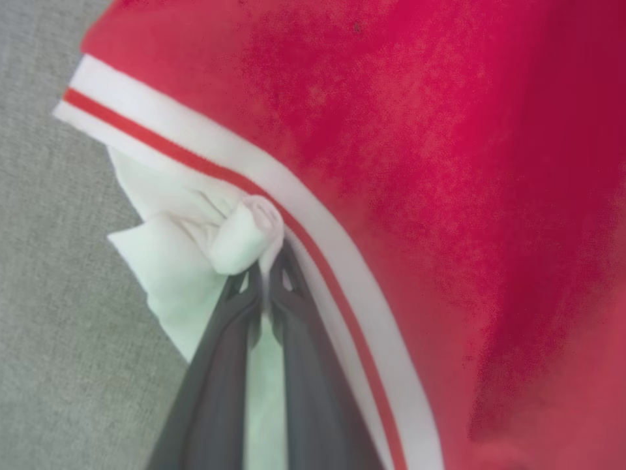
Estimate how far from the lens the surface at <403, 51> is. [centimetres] It's about 8.4cm away.
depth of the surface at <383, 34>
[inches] It's 3.3in away.
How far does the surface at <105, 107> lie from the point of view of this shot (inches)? 3.2in.
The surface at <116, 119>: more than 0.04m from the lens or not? Yes.
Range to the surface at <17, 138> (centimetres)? It's about 9.8cm away.
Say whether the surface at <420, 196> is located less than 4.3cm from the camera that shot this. No.
